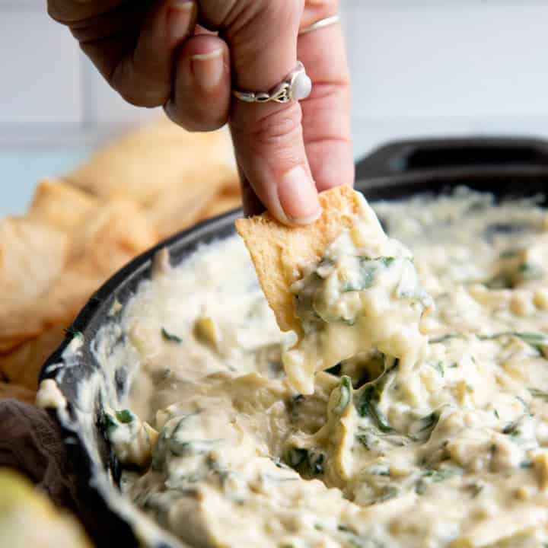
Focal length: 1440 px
**Question:** Depth reading at the silver ring at (282, 89)? Reply in plain English.
**Answer:** In camera coordinates, the silver ring at (282, 89) has a depth of 36.8 centimeters.

